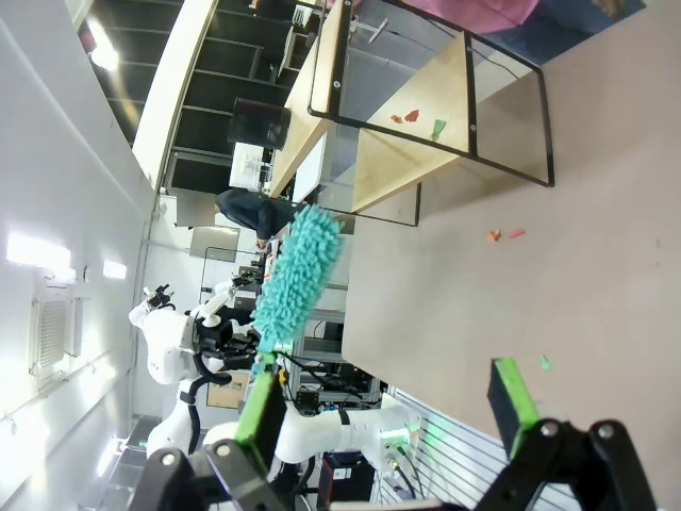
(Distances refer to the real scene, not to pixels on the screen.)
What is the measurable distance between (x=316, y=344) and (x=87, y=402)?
105.21 inches

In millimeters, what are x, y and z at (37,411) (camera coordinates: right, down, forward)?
(-2206, 1095, 2136)

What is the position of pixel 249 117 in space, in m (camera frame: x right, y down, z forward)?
(-0.142, -0.254, 0.623)

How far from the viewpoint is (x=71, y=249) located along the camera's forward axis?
2.826 metres

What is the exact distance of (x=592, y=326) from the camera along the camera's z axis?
378 millimetres

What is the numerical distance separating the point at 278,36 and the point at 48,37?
4.629 metres

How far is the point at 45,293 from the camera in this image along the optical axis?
92.98 inches

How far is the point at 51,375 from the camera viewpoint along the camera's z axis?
246.8cm

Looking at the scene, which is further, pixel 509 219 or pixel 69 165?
pixel 69 165

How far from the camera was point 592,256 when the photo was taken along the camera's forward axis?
393mm

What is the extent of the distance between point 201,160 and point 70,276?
358.9cm

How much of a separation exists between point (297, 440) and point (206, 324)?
1.207 ft

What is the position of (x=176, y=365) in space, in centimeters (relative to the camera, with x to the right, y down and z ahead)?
(-33.3, 21.4, 76.2)

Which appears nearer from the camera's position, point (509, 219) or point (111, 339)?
point (509, 219)

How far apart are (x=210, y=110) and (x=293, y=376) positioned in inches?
196.25

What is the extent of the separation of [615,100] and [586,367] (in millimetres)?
331

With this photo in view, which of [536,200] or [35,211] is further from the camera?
[35,211]

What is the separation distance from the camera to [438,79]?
0.504 meters

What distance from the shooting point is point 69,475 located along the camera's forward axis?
8.351 feet

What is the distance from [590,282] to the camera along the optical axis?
392mm

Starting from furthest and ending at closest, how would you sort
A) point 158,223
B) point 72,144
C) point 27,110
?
point 158,223 → point 72,144 → point 27,110

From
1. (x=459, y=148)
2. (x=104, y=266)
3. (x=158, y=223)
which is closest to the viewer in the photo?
(x=459, y=148)

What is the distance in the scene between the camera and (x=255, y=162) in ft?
17.735
